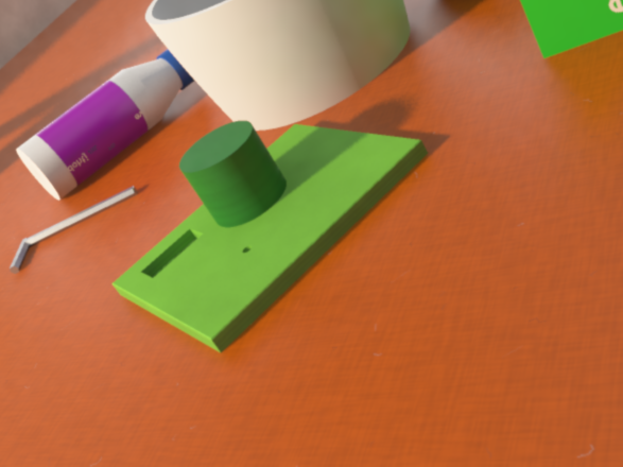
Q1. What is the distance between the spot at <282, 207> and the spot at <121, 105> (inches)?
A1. ~8.9 inches

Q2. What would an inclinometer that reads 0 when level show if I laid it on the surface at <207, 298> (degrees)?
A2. ~0 deg

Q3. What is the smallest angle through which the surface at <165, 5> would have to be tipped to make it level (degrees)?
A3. ~86 deg

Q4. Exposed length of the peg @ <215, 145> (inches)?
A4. ~1.4 inches

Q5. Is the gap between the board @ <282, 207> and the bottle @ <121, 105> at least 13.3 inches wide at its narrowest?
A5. no

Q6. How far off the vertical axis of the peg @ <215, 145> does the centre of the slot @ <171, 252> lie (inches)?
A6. ~1.9 inches

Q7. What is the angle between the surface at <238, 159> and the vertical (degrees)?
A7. ~0 deg

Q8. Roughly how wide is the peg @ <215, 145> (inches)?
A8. ~1.6 inches

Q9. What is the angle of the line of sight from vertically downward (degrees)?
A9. ~61 deg

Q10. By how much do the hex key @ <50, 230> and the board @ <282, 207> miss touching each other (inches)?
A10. ~3.6 inches

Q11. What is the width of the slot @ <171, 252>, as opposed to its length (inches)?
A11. ~0.6 inches

